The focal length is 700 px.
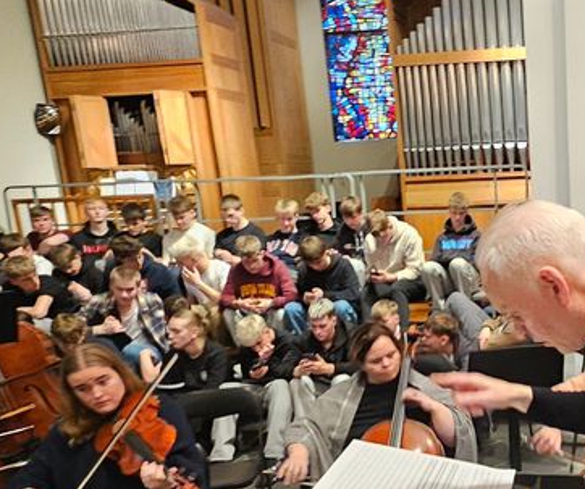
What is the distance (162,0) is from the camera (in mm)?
8820

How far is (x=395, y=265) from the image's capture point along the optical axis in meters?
5.68

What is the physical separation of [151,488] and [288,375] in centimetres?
218

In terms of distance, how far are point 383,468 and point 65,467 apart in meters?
1.38

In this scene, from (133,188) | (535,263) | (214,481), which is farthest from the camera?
(133,188)

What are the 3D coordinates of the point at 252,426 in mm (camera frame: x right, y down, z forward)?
(-230, 1061, 3974)

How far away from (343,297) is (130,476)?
280 centimetres

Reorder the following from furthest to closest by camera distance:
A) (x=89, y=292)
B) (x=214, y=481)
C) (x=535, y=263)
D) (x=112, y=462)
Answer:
(x=89, y=292) > (x=214, y=481) > (x=112, y=462) > (x=535, y=263)

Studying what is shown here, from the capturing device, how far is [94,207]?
19.6 feet

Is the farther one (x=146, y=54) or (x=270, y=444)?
(x=146, y=54)

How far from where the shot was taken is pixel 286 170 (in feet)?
34.3

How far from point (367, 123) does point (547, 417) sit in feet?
32.5

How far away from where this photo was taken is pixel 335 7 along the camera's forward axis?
11114 millimetres

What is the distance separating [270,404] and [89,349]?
6.20ft

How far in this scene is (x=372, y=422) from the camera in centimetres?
291

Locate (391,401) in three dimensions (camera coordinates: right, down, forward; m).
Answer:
(0.42, 0.67, 2.94)

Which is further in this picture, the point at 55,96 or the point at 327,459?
the point at 55,96

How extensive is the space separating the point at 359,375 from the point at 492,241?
1.80 m

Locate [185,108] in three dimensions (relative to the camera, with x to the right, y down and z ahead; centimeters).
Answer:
(-130, -159, 862)

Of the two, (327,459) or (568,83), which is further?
(568,83)

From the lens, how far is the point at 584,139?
408 centimetres

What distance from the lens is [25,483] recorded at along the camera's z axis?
232cm

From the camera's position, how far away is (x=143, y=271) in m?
4.87
